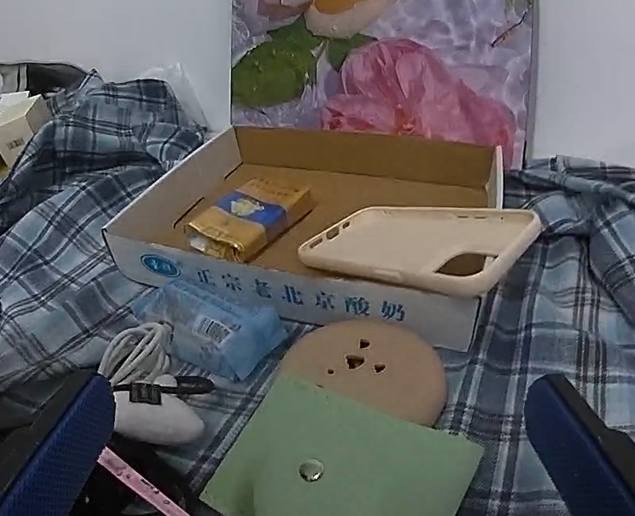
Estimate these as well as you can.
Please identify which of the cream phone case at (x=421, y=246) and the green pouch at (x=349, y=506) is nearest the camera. green pouch
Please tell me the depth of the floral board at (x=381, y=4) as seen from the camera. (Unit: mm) 383
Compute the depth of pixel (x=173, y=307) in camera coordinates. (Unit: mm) 256
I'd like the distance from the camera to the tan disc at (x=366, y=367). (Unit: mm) 226
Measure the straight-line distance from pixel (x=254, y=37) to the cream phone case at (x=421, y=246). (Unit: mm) 299
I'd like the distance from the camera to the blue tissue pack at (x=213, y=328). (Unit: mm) 239
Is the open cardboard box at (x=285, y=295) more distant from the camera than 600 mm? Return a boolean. False
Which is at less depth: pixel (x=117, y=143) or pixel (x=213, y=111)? pixel (x=117, y=143)
